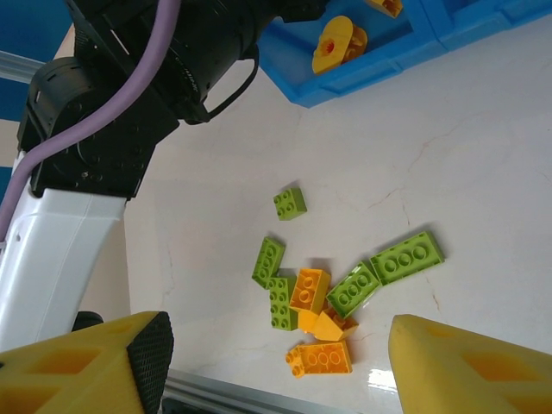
If a marble started at the green lego at 360,284 and rolled straight toward the left edge of the photo, would it cross the photo's centre line?
Answer:
Yes
If the camera pans left, will the green lego at 360,284 drift toward the middle of the frame?
Answer:
No
